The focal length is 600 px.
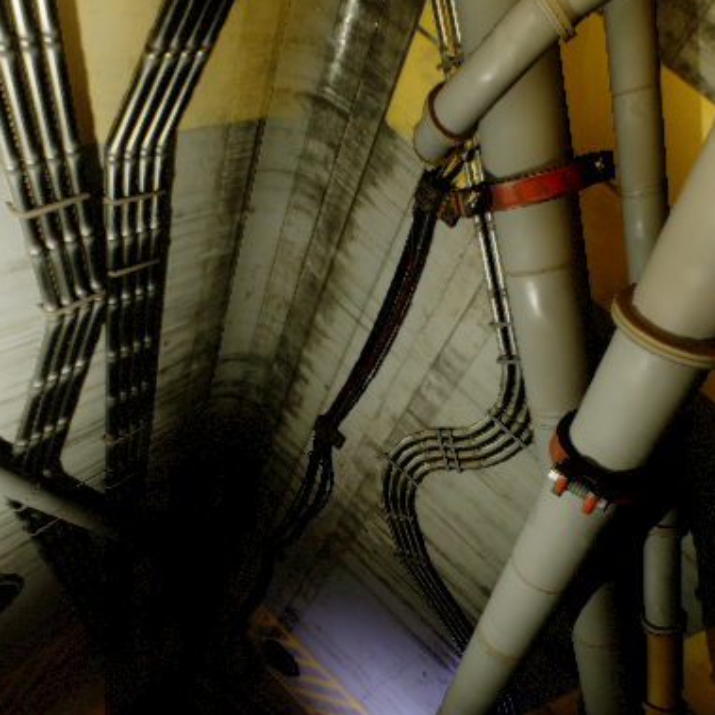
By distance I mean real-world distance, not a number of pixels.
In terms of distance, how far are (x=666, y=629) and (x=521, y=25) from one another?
12.5 ft

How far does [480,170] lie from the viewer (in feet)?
14.0

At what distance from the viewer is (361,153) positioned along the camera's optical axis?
197 inches

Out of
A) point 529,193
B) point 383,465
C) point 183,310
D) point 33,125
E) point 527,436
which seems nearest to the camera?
point 529,193

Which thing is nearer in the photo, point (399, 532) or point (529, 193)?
point (529, 193)

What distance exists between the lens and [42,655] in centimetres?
884

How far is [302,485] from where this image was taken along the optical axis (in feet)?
24.6

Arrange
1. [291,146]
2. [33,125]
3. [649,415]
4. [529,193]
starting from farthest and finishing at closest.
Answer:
[291,146], [33,125], [529,193], [649,415]

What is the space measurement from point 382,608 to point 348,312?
412 centimetres

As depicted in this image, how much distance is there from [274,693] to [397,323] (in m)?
9.46

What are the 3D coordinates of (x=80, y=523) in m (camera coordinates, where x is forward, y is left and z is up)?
(6.46, 2.81, -1.76)

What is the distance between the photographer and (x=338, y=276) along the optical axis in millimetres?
5700

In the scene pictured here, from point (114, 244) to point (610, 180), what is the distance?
3307mm

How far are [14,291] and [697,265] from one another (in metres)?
4.07

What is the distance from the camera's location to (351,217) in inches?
210

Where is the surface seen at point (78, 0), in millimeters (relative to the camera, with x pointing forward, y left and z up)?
(3485, 1332, 1708)

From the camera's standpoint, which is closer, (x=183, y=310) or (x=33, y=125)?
(x=33, y=125)

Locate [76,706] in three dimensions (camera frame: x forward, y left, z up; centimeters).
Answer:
(1191, 552, -698)

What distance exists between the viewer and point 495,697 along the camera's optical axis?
477 cm

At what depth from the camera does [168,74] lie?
3.97 m

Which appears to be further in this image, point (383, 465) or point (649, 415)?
point (383, 465)

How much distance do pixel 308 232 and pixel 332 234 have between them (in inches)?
11.1

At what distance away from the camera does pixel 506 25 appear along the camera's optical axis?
2997mm
